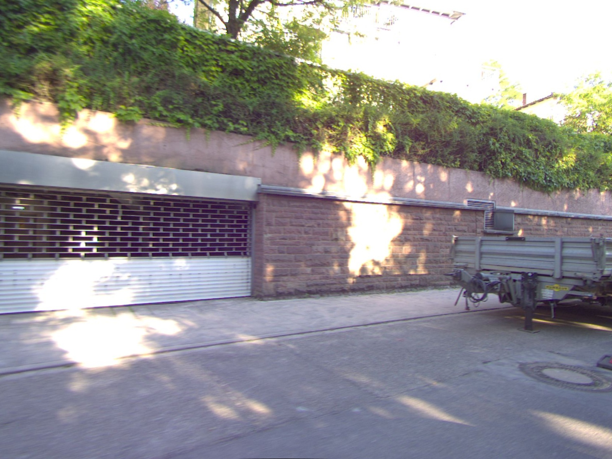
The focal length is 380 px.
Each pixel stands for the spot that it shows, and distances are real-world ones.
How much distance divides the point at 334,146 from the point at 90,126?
571cm

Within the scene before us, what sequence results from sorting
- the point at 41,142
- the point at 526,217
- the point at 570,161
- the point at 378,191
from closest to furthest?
the point at 41,142 < the point at 378,191 < the point at 526,217 < the point at 570,161

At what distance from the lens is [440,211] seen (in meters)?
11.2

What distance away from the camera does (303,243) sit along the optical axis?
874 cm

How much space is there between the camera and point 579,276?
5947 mm

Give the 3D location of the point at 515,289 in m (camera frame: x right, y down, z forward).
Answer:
(3.54, 0.98, 6.60)

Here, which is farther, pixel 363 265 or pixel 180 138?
pixel 363 265

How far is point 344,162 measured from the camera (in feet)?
33.2

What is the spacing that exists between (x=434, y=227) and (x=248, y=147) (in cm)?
586

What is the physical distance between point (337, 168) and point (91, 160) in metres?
5.78

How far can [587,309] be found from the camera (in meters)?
8.21

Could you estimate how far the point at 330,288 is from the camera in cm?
912

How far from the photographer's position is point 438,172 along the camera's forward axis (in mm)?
12096

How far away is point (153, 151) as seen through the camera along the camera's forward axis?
748 cm

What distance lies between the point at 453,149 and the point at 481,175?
142 centimetres

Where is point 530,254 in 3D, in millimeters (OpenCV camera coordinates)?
(3771, 405, 6571)

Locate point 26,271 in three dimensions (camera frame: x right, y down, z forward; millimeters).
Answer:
(-4797, 698, 6216)

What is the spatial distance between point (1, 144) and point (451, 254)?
27.8 ft

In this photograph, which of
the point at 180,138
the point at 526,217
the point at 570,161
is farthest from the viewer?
the point at 570,161

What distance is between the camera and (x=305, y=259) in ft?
28.5

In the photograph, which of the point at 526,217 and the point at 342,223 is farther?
the point at 526,217

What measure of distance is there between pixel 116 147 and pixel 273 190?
323 cm
